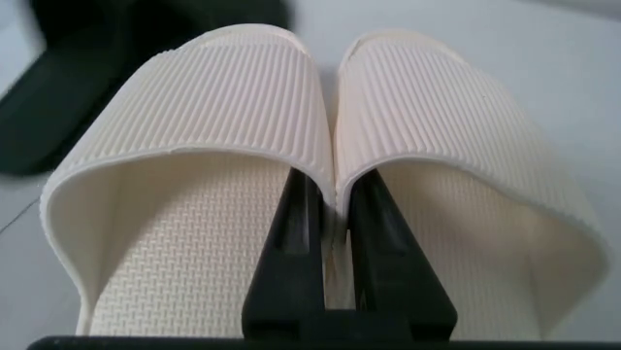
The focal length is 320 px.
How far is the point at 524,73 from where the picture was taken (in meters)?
0.279

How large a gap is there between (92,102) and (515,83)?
0.349 m

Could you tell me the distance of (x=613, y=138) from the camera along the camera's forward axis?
0.249 m

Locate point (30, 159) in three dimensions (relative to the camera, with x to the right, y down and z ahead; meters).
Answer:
(-0.199, -0.010, 0.224)

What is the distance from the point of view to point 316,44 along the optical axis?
0.291 meters

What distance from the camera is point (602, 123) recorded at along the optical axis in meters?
0.255

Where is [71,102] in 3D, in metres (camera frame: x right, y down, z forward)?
(-0.184, -0.056, 0.242)

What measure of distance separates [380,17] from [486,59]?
0.107 m

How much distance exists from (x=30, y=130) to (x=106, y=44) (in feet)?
0.291

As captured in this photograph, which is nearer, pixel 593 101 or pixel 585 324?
pixel 585 324

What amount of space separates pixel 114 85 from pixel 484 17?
1.128ft

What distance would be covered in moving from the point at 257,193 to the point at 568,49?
0.334 m

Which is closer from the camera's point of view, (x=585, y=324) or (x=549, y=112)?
(x=585, y=324)

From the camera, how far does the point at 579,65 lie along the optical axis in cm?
28.3

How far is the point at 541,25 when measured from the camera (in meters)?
0.300

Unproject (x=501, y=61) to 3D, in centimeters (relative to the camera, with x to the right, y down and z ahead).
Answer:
(17.4, -10.2, 28.4)

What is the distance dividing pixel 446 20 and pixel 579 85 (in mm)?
130

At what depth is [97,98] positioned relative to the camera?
0.794ft

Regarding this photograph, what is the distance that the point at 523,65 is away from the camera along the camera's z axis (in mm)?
283

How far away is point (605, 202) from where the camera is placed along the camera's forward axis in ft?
0.736

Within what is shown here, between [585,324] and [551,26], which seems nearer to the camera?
[585,324]
